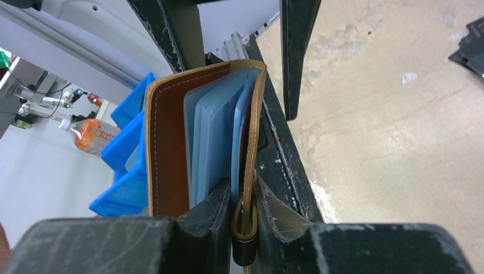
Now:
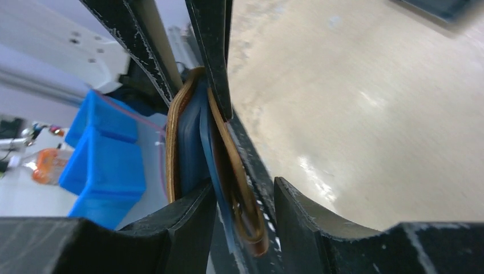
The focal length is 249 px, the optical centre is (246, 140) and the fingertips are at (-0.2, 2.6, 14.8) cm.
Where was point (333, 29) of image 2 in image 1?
[406, 84]
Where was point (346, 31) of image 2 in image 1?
[420, 90]
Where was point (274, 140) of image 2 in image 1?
[327, 172]
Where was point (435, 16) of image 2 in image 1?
out of view
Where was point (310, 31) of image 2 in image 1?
[382, 79]
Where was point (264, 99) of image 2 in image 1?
[322, 130]
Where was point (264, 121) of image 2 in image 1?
[319, 151]
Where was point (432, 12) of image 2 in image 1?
out of view
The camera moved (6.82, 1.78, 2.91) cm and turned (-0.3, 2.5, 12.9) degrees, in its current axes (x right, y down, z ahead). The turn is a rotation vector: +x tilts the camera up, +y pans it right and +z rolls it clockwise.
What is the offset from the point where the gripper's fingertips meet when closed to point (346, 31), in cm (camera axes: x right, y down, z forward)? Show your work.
Match in image 1: (420, 90)
Lens distortion: small
With the camera's turn undone = (420, 90) rotated by (0.3, -2.5, -12.9) degrees = (390, 55)
Shift in x = 390 - 346 = 44 px
Pixels from centre = 390 - 246 = 144 px
Depth = (focal length * move right - pixels from centre * move ahead) / shift = (249 * 6.82 - 144 * 2.91) / 44 = (1698.18 - 419.04) / 44 = 1279.14 / 44 = 29.1 cm
Right of the camera: about 11.8 cm
Down from the camera: about -12.9 cm
Offset = (right, down, depth) - fingertips = (11.8, -12.9, 29.1) - (-0.2, 2.6, 14.8) = (12.0, -15.5, 14.3) cm
If I closed now, would that point be between the fingertips? no
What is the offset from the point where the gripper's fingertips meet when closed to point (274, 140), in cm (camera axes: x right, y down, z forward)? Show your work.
Match in image 1: (327, 172)
Lens distortion: small
With the camera's turn undone = (327, 172) rotated by (0.3, -2.5, -12.9) degrees = (320, 153)
Shift in x = 320 - 274 = 46 px
Pixels from centre = 320 - 246 = 74 px
Depth = (focal length * move right - pixels from centre * move ahead) / shift = (249 * 6.82 - 74 * 2.91) / 46 = (1698.18 - 215.34) / 46 = 1482.84 / 46 = 32.2 cm
Right of the camera = (x - centre x) * depth / focal length = (274 - 246) * 32.2 / 249 = 3.6 cm
Down from the camera = (y - centre y) * depth / focal length = (140 - 140) * 32.2 / 249 = 0.0 cm
Offset = (right, down, depth) - fingertips = (3.6, 0.0, 32.2) - (-0.2, 2.6, 14.8) = (3.8, -2.6, 17.4) cm
If I closed now, would that point be between the fingertips? no
